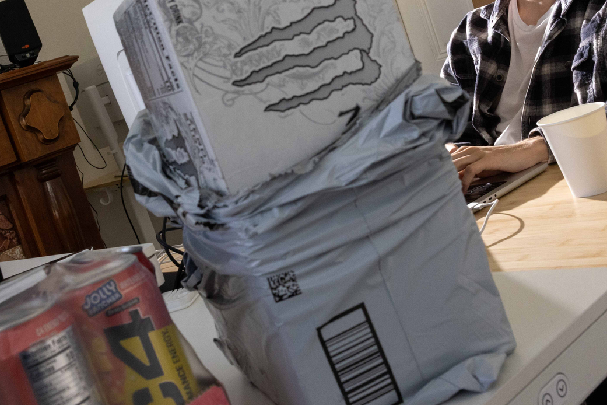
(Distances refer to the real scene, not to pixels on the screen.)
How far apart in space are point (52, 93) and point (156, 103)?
187cm

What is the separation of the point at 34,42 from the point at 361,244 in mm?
2087

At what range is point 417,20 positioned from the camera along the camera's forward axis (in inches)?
110

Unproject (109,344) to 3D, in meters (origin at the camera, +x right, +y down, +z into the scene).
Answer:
(-0.12, 0.09, 0.47)

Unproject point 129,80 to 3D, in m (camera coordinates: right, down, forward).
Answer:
(-0.25, -0.17, 1.03)

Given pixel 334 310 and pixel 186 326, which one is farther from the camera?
pixel 186 326

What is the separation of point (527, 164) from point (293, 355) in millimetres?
879

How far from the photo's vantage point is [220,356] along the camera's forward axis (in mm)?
735

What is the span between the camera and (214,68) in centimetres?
46

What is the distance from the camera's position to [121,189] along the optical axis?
268 centimetres

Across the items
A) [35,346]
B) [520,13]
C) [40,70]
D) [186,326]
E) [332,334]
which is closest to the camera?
[35,346]

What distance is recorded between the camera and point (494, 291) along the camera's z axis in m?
0.56

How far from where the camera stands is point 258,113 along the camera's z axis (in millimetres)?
471

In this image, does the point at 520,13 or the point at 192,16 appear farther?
the point at 520,13

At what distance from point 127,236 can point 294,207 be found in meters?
2.64

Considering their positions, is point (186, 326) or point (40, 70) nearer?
point (186, 326)

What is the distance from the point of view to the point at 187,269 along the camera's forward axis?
2.17 ft

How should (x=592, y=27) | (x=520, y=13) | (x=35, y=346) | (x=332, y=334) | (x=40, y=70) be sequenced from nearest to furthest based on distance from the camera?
(x=35, y=346)
(x=332, y=334)
(x=592, y=27)
(x=520, y=13)
(x=40, y=70)

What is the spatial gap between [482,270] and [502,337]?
6cm

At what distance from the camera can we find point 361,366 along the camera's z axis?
1.70ft

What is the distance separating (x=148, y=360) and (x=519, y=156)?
92cm

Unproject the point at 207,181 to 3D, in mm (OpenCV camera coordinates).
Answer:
(-64, -14, 489)

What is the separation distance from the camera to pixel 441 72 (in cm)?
241
